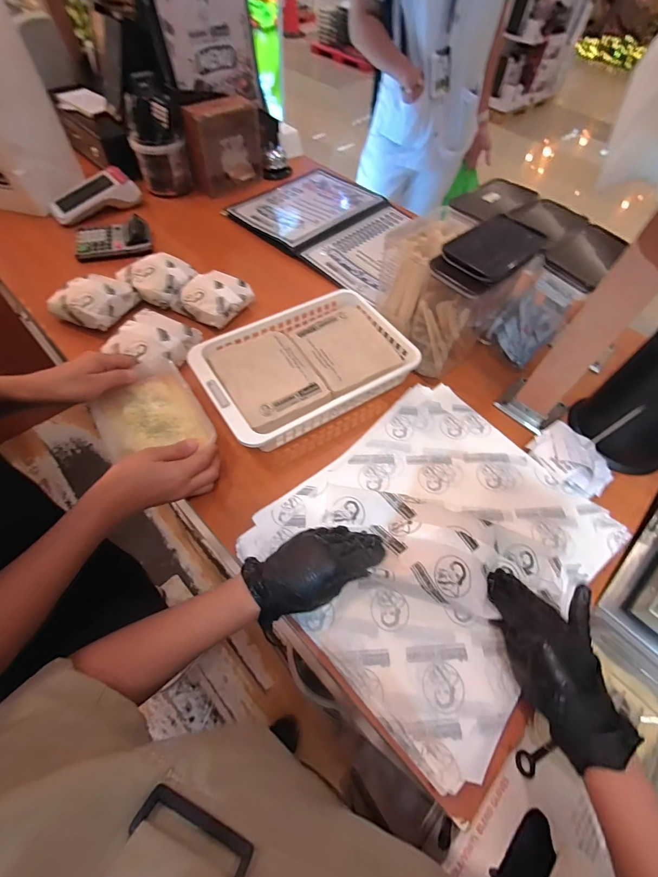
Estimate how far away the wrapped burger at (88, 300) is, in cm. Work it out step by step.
Opposite edges: (46, 303), (139, 303)
True size ~ 14.8 cm
Size in pixels = 139 - 46 = 93 px
Focal length ~ 370 px
Distance = focal length * true size / size in pixels = 370 * 14.8 / 93 = 58.9 cm
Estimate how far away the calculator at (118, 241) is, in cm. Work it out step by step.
Opposite edges: (75, 246), (150, 232)
True size ~ 14.8 cm
Size in pixels = sqrt((150 - 75)**2 + (246 - 232)**2) = 76 px
Distance = focal length * true size / size in pixels = 370 * 14.8 / 76 = 72.1 cm
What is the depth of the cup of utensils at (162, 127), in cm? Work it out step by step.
Opposite edges: (144, 72), (167, 198)
True size ~ 27.3 cm
Size in pixels = sqrt((167 - 144)**2 + (198 - 72)**2) = 128 px
Distance = focal length * true size / size in pixels = 370 * 27.3 / 128 = 78.9 cm
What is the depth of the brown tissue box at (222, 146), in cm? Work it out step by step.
Opposite edges: (222, 96), (222, 194)
True size ~ 21.6 cm
Size in pixels = 194 - 96 = 98 px
Distance = focal length * true size / size in pixels = 370 * 21.6 / 98 = 81.6 cm
